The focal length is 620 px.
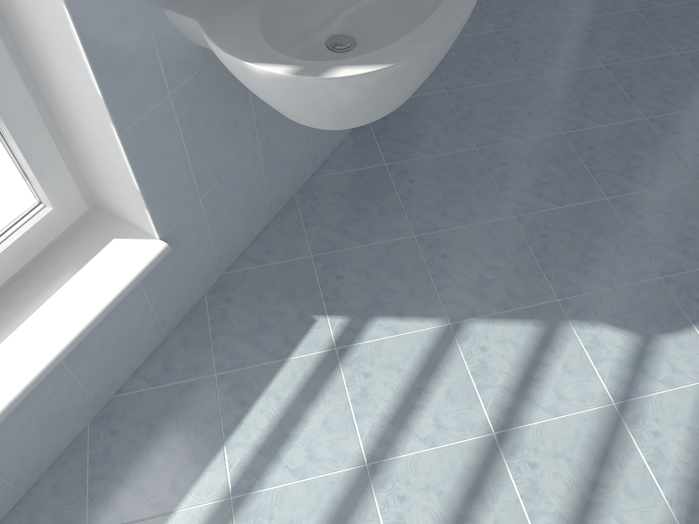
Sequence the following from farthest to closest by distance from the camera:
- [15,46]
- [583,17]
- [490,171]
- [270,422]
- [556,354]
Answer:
[583,17]
[490,171]
[556,354]
[270,422]
[15,46]

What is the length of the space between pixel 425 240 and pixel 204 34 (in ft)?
3.28

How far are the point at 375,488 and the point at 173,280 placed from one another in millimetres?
746

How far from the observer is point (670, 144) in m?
2.20

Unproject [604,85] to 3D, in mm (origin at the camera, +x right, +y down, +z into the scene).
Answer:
(994, -686, 2401)

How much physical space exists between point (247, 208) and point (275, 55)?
75 cm

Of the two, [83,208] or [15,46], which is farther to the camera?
[83,208]

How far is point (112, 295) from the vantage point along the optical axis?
4.65ft

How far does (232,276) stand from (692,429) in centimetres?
131

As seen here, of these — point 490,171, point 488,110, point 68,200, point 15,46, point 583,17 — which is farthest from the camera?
point 583,17

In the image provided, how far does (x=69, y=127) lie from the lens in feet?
4.40

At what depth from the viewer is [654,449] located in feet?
5.03

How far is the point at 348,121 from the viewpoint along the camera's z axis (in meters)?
1.25

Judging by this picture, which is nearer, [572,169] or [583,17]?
[572,169]

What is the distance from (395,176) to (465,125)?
38cm

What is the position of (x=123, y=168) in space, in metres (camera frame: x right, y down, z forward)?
(-0.49, -0.20, 1.34)

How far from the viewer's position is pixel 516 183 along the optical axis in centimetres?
209

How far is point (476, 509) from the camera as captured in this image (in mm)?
1451

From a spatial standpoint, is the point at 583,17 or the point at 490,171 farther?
the point at 583,17

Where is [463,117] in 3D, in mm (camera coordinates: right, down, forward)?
(424, -537, 2293)

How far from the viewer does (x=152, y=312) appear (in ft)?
5.33

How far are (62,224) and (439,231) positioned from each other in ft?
3.56

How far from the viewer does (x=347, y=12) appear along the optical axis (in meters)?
1.43
